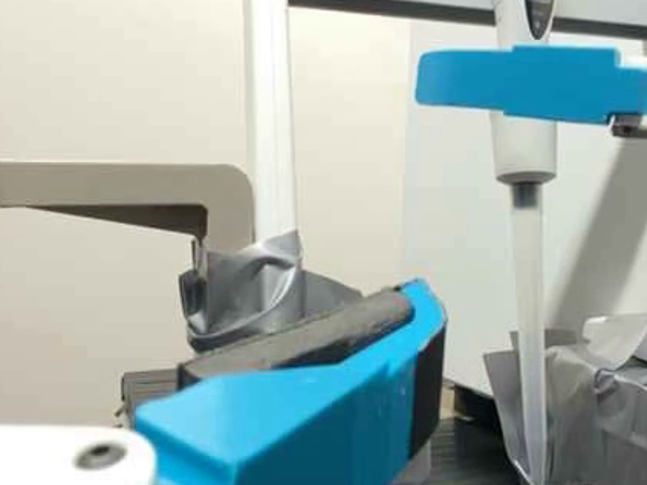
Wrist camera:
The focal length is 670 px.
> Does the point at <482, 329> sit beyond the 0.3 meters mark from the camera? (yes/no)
yes
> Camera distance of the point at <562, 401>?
about 0.45 meters
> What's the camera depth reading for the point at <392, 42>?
about 1.21 meters
